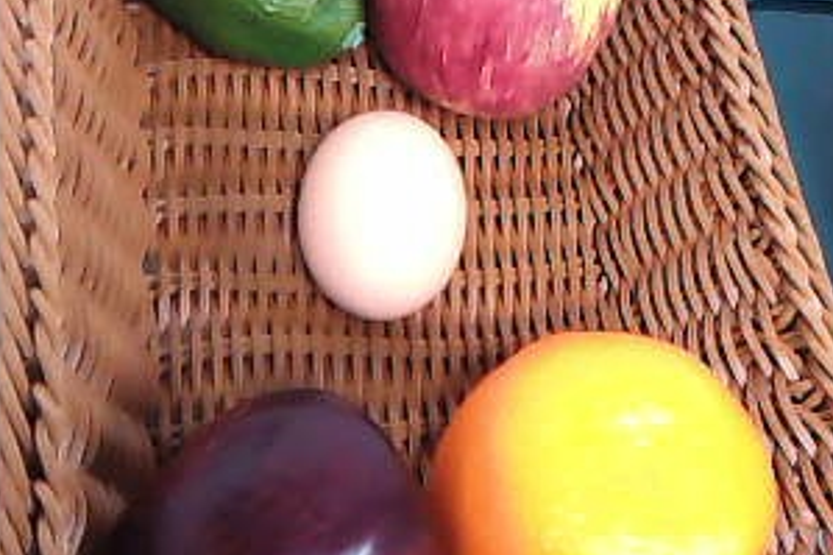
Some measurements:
<question>Would you mind estimating how wide the egg is, in millimetres? Format: JSON</question>
<answer>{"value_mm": 42}</answer>
<question>When you look at this picture and think about how far things are from the camera, which would you say is nearer, the egg or the basket? Format: JSON</question>
<answer>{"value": "egg"}</answer>
<question>How far back from the lens is the orange, in millimetres? Format: JSON</question>
<answer>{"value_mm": 267}</answer>
